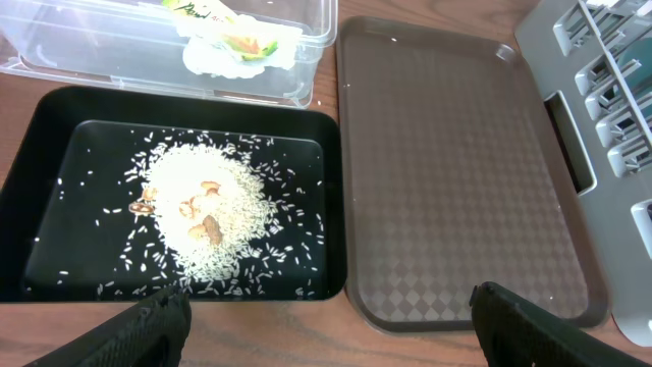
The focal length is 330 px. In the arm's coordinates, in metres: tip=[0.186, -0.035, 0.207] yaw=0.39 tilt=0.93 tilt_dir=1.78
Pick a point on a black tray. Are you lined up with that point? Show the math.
Black tray: pixel (92, 126)
Where the gripper would land if lowered straight down: (268, 330)
Error right in the picture ≈ -0.188 m
Error up in the picture ≈ 0.180 m
Picture right, in the arm's axes = (cos(yaw), sin(yaw)) = (cos(0.39), sin(0.39)) = (0.925, 0.380)
Picture up, in the arm's axes = (-sin(yaw), cos(yaw)) = (-0.380, 0.925)
Move = error right × picture right + error up × picture up = -0.188 × (0.925, 0.380) + 0.180 × (-0.380, 0.925) = (-0.242, 0.095) m
Target = tip + move = (0.186, -0.035) + (-0.242, 0.095) = (-0.056, 0.060) m
Distance to move = √((-0.242)² + 0.095²) = 0.260 m
Lined up (within 0.02 m)? 0.260 ≥ 0.02, so no
